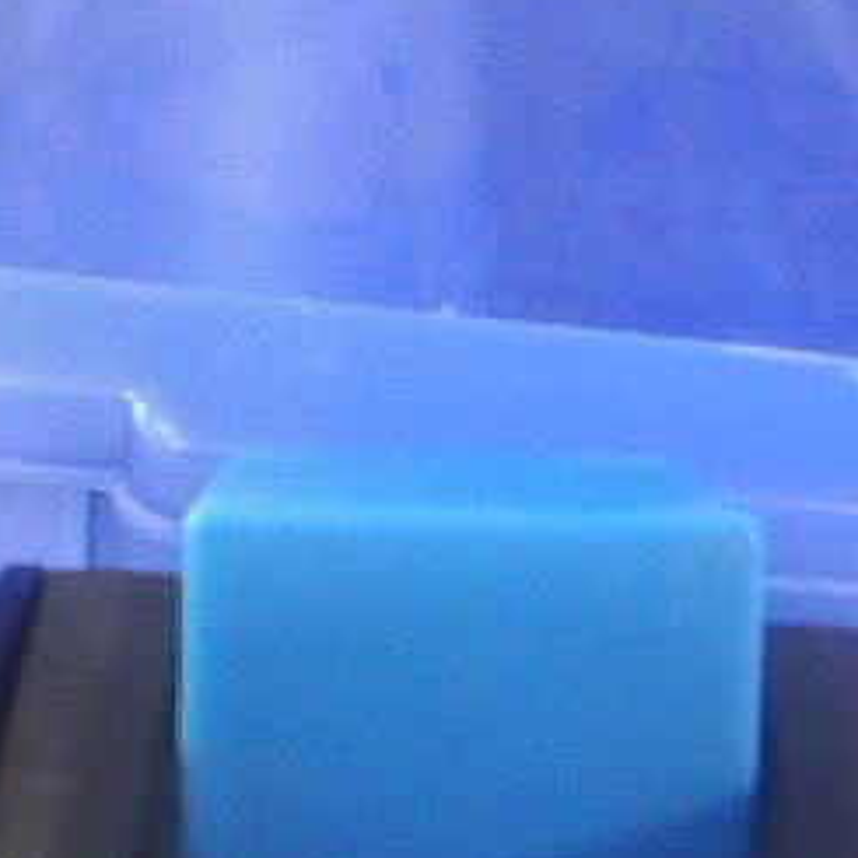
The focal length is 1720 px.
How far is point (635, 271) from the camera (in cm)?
45.0
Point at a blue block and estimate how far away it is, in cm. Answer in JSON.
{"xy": [474, 684], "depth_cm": 9.7}
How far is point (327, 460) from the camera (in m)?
0.105
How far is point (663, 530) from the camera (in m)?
0.095
